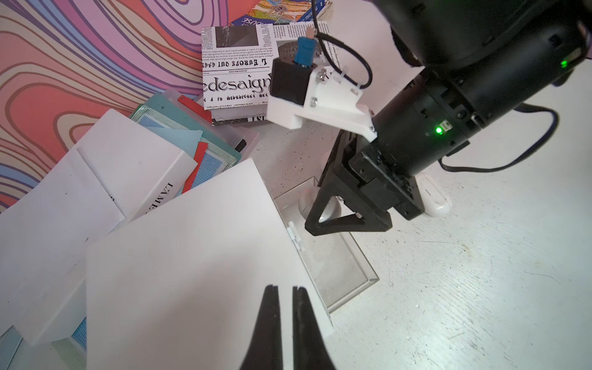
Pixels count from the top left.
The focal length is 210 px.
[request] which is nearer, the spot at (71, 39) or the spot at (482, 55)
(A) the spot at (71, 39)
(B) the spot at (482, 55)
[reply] B
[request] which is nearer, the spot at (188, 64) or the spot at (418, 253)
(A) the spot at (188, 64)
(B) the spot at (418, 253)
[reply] B
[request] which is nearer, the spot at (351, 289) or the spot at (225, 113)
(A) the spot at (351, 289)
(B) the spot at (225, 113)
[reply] A
